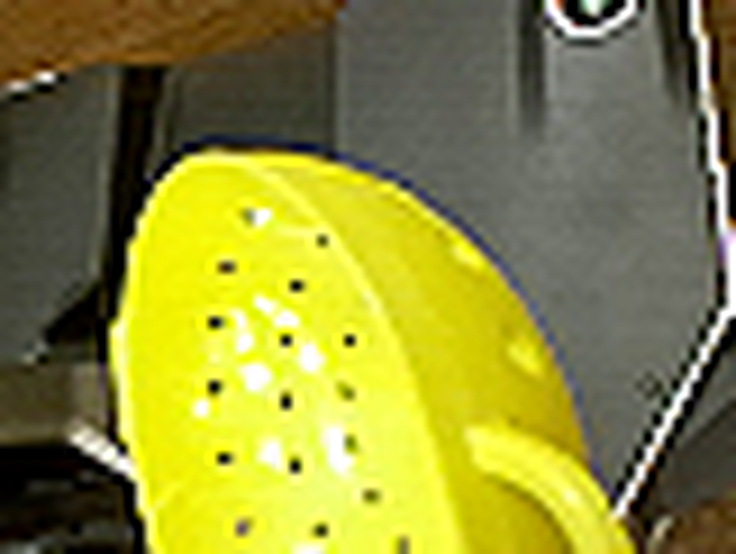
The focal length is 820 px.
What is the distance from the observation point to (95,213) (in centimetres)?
62.0

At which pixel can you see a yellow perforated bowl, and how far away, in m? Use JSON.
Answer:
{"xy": [331, 440], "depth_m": 0.201}

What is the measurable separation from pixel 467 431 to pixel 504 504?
12 millimetres

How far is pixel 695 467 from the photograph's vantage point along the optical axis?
0.454 m

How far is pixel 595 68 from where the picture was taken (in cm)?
46.5

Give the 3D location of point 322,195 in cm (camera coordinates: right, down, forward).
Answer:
(-0.8, -1.5, 15.5)

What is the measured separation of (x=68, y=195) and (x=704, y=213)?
1.509ft

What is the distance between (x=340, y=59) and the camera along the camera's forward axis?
54.8 centimetres

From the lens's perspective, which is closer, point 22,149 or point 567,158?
point 567,158

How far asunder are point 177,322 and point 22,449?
31.0 cm

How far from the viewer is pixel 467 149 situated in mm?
490

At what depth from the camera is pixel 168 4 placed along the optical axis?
0.907 meters

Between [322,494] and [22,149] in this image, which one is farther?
[22,149]

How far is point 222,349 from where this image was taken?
20.8 centimetres

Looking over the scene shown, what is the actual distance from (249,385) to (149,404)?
2.5cm

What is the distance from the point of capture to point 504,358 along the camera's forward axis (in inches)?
5.77

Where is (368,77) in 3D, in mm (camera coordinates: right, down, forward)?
(1, -130, 534)

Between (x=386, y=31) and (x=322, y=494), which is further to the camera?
(x=386, y=31)
